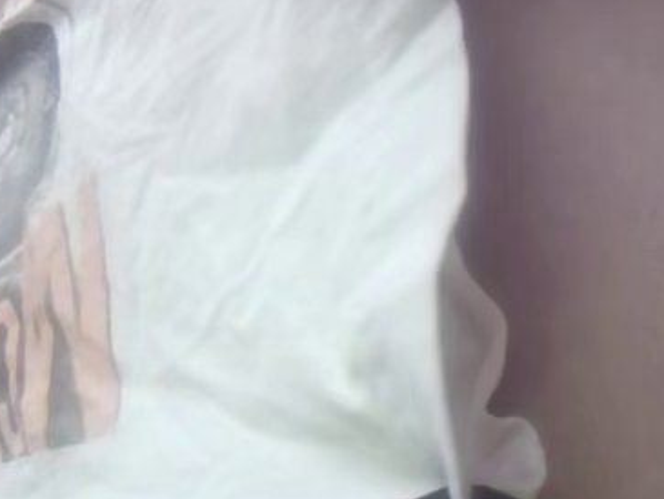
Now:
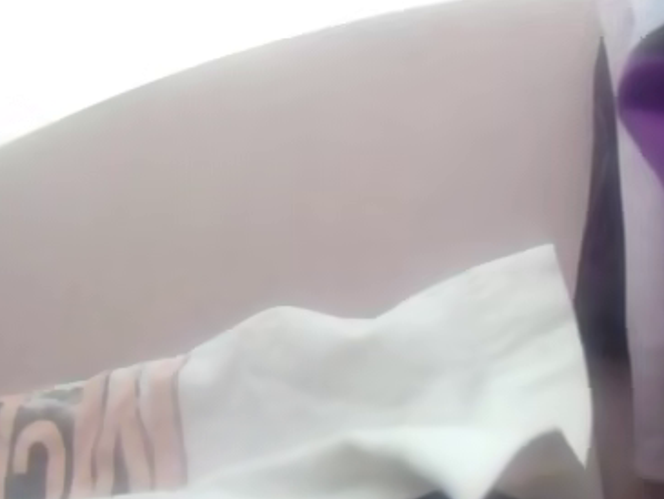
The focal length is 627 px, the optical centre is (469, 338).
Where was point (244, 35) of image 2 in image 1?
out of view
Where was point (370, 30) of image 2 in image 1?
out of view
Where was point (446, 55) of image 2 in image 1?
out of view
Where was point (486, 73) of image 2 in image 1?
out of view
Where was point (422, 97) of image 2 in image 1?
out of view
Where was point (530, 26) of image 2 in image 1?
out of view
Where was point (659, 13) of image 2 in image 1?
out of view
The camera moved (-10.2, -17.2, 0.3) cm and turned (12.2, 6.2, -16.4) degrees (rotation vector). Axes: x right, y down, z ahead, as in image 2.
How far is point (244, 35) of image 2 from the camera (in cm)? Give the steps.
Same point in image 1: out of view, so can't triangulate
Depth ≈ 33.0 cm
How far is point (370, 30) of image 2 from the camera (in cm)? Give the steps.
Same point in image 1: out of view, so can't triangulate
Depth ≈ 30.0 cm
